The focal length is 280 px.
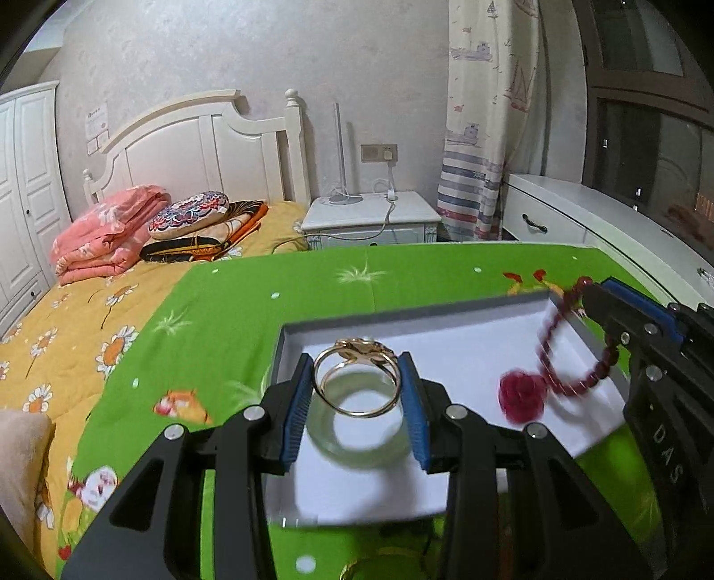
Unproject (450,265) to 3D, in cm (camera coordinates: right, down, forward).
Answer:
(13.3, -4.0, 37.0)

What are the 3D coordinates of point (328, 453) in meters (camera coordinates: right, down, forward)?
(-0.019, 0.109, 0.165)

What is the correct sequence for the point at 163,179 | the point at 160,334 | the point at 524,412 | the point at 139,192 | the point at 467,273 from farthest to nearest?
the point at 163,179 → the point at 139,192 → the point at 467,273 → the point at 160,334 → the point at 524,412

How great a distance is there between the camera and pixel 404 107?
41.91 inches

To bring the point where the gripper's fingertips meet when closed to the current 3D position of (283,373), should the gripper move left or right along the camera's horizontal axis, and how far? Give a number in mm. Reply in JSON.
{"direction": "left", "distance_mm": 59}

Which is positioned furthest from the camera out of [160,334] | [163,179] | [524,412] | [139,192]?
[163,179]

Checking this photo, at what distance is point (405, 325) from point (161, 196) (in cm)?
151.6

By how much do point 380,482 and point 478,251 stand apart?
0.36 m

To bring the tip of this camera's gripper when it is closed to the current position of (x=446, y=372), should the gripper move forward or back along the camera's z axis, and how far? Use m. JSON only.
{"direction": "forward", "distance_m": 0.088}

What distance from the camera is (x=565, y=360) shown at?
207mm

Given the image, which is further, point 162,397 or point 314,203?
point 314,203

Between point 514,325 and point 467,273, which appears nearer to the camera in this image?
point 514,325

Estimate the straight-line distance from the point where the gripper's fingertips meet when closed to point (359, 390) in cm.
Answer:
9.1

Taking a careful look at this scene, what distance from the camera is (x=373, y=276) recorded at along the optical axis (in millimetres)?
359

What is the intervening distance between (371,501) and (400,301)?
0.22m

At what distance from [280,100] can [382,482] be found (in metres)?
1.40

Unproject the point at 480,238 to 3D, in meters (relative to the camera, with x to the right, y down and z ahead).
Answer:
(0.438, -0.192, 0.888)

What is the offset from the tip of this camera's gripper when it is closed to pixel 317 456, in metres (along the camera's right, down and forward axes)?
(-0.026, 0.079, 0.036)

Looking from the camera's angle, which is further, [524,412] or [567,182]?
[567,182]

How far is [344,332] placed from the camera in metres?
0.25

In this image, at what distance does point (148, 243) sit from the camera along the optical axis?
0.89 metres

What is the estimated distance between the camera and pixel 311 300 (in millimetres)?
326

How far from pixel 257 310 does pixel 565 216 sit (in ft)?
2.28

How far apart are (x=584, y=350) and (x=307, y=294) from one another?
12.63 inches

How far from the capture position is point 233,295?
34.4cm

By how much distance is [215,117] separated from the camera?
1.00m

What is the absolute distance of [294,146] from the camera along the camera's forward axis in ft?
3.68
